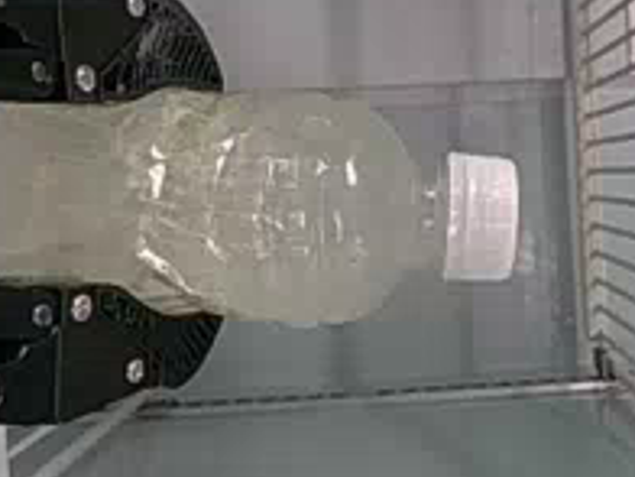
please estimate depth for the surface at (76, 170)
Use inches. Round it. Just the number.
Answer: 6
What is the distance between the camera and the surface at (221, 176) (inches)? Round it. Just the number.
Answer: 6
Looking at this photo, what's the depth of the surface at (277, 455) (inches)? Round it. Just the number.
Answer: 14
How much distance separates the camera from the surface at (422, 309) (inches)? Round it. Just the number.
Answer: 18
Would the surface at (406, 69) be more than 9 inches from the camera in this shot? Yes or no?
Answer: yes
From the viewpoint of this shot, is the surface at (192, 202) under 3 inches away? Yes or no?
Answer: no
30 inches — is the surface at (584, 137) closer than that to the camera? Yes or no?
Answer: yes
